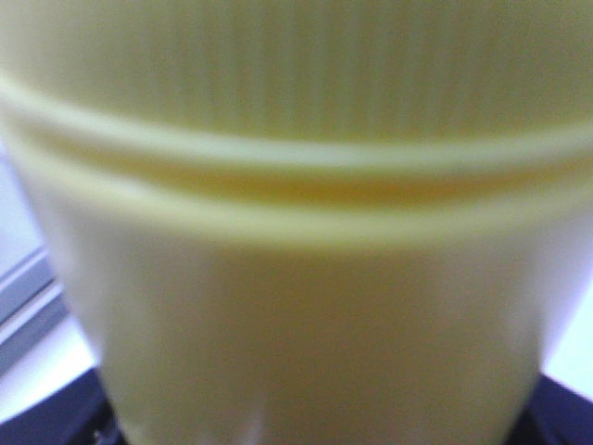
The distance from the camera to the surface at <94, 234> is 127 millimeters.
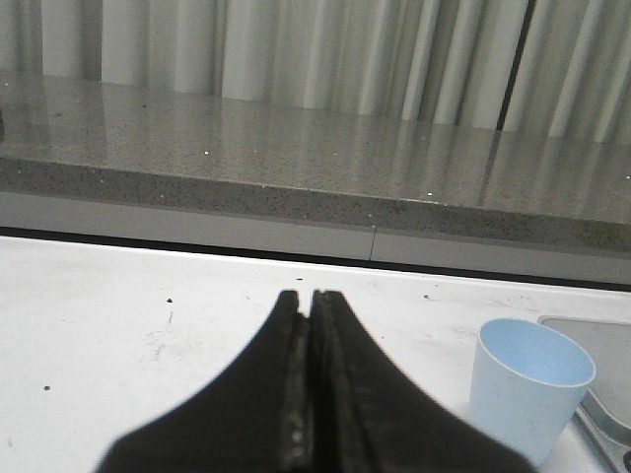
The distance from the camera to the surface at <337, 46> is 1143 millimeters.
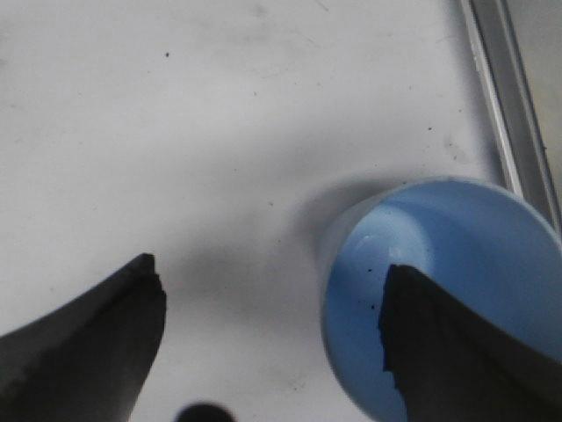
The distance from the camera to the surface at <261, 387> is 205 millimeters.
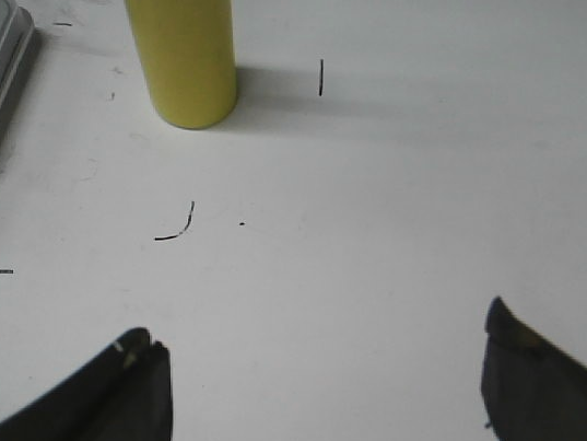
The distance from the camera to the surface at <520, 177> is 392 millimeters.
